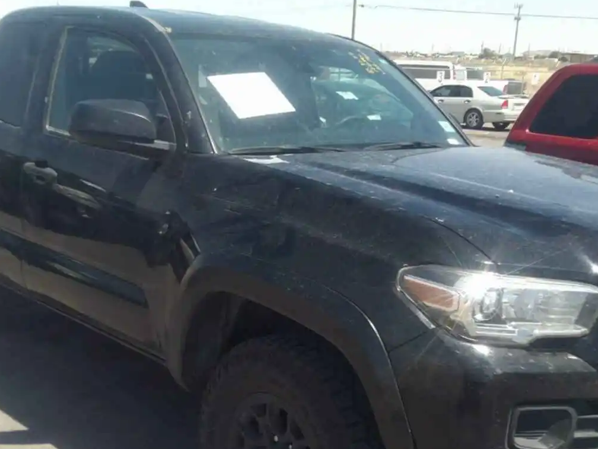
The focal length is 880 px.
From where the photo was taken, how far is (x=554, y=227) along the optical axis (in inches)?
107

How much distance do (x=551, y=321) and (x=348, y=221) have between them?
2.30ft

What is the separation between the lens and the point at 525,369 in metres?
2.45

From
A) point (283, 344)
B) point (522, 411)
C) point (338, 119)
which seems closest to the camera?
point (522, 411)

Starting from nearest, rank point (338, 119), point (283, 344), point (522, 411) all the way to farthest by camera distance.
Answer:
point (522, 411) → point (283, 344) → point (338, 119)

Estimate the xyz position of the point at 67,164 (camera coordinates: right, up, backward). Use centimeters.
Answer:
(-103, 26, -396)

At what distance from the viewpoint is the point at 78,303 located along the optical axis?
13.2 ft

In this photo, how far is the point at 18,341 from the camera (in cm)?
563

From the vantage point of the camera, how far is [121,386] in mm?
4962

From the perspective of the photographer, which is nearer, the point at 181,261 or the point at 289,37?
the point at 181,261

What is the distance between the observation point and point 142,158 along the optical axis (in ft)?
11.8

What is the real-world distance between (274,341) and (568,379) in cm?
100

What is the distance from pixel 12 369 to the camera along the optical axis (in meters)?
5.13

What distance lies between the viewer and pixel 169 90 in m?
3.61

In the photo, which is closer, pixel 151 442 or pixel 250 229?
pixel 250 229

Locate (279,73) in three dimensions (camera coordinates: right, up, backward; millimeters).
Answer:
(-85, 653, -3909)

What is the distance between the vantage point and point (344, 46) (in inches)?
178

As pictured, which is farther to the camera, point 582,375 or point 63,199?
point 63,199

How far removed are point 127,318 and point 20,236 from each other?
0.92 metres

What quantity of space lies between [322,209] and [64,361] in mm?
2961

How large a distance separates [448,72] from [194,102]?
30.3 metres

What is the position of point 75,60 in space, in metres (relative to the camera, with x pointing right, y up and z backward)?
(-1.07, 0.77, -4.27)

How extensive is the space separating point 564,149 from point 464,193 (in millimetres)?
3886
